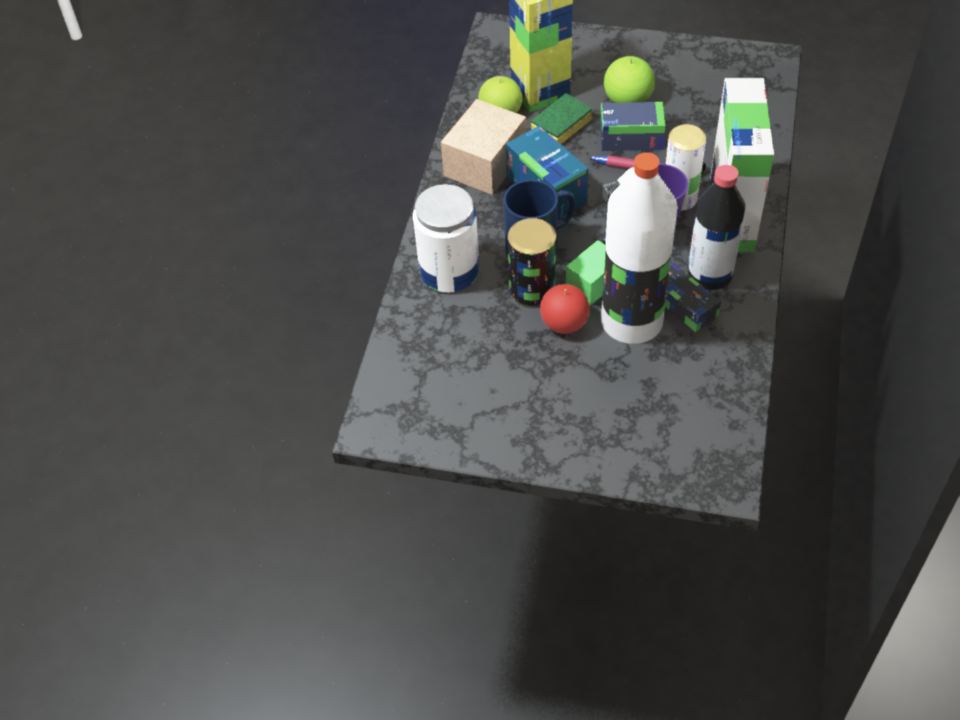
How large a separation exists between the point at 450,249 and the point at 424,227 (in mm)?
48

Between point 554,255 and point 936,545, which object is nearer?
point 554,255

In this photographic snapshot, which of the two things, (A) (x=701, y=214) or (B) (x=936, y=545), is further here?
(B) (x=936, y=545)

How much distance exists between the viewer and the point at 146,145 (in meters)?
3.011

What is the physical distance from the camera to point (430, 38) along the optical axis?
126.22 inches

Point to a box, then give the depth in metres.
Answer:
[481, 146], 1.932 metres

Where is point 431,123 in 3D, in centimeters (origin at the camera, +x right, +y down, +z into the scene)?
(-11.5, -56.1, 301.9)

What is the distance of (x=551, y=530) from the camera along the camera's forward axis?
7.718ft

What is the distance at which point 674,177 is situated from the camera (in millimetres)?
1855

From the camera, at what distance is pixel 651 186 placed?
1579mm

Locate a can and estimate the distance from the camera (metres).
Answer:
(531,260), 1.751 metres

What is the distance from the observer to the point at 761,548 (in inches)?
91.10

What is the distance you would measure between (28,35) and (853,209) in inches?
82.65

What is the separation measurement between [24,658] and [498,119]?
4.106 ft

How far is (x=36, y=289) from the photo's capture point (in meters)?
2.753

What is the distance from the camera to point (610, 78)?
203.7 centimetres

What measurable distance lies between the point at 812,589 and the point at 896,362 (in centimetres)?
54.6

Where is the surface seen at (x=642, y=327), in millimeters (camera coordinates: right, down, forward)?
(225, -45, 1761)

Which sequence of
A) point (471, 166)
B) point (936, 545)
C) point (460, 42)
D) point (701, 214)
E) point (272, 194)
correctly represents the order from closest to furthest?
point (701, 214), point (471, 166), point (936, 545), point (272, 194), point (460, 42)
